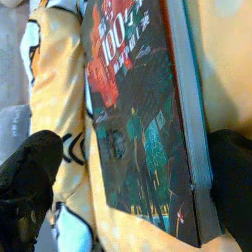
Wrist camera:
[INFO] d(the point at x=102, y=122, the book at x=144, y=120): 8.1 centimeters
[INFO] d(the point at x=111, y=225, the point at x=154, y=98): 17.4 centimeters
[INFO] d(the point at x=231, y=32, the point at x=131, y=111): 6.8 centimeters
